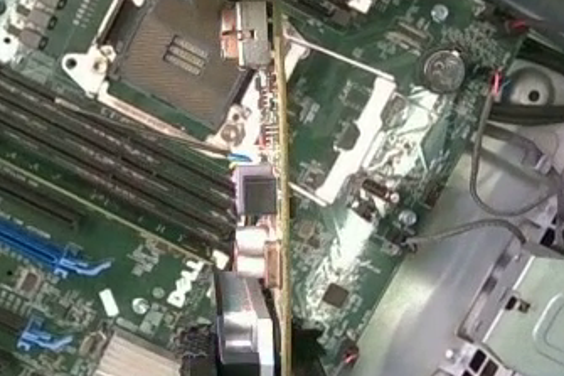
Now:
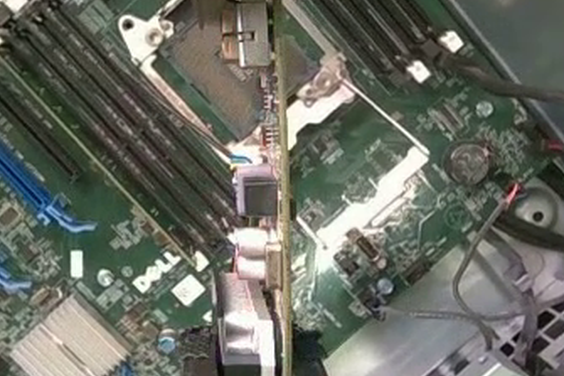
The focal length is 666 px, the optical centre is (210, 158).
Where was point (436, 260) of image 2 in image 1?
[448, 174]
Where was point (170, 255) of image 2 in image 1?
[193, 263]
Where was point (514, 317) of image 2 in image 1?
[546, 201]
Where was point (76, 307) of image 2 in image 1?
[123, 343]
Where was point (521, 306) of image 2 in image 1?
[548, 187]
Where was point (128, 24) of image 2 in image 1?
[71, 62]
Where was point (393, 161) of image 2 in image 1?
[367, 96]
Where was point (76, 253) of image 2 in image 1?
[105, 293]
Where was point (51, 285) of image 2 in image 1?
[93, 331]
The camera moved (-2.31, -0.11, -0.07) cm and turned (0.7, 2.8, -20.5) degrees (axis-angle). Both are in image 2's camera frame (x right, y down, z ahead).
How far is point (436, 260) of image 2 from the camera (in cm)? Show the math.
Same point in image 1: (448, 174)
Lens distortion: small
Corrected for the turn = (448, 174) rotated by (-0.7, -2.8, 20.5) degrees = (391, 257)
Parallax in x = 391 - 436 = -45 px
Pixels from centre = 391 - 210 = 181 px
Depth = (focal length · move right - pixels from centre · move ahead) / parallax = (666 · (-2.31) - 181 · (-0.07)) / (-45) = (-1538.46 - (-12.67)) / (-45) = -1525.79 / (-45) = 33.9 cm
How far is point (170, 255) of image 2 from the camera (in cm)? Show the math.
Same point in image 1: (193, 263)
Lens distortion: small
Corrected for the turn = (193, 263) rotated by (-0.7, -2.8, 20.5) degrees = (124, 253)
Parallax in x = 124 - 170 = -46 px
Pixels from centre = 124 - 210 = -86 px
Depth = (focal length · move right - pixels from centre · move ahead) / parallax = (666 · (-2.31) - (-86) · (-0.07)) / (-46) = (-1538.46 - 6.02) / (-46) = -1544.48 / (-46) = 33.6 cm
